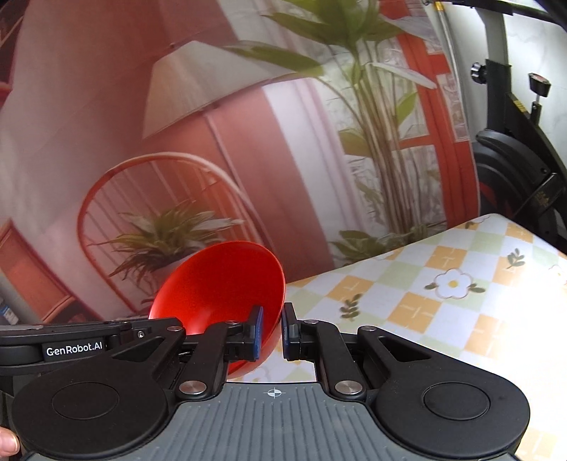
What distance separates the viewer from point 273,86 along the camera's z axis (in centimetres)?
39.0

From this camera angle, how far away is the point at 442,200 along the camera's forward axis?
0.49 meters

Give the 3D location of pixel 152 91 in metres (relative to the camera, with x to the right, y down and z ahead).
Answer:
(-0.203, -0.267, 0.363)

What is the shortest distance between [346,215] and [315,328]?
1.509 feet

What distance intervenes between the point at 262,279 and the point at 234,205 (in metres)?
0.34

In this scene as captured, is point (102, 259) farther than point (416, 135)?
Yes

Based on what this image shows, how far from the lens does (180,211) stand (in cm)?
50.3

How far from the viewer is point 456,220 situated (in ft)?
1.65

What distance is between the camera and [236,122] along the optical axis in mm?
418

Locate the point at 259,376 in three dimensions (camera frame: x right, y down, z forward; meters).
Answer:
(-0.015, 0.170, 0.323)

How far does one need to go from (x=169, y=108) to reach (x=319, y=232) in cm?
38.1

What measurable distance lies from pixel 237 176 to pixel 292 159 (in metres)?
0.10

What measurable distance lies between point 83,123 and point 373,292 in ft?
1.91

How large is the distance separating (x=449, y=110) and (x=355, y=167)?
0.25 m

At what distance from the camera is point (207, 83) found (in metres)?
0.37

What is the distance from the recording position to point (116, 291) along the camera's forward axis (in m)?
0.60

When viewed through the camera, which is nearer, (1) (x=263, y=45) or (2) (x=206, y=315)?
(2) (x=206, y=315)

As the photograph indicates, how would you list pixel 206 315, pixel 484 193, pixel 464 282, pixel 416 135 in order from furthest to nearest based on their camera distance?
pixel 484 193 → pixel 416 135 → pixel 464 282 → pixel 206 315

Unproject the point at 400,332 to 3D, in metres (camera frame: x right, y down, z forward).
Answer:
(0.159, 0.103, 0.284)

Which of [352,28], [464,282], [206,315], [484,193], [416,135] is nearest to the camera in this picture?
[206,315]

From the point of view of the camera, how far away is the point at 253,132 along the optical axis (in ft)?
1.41

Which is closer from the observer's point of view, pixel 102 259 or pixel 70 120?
pixel 70 120

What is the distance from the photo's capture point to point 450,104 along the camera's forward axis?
0.39 m
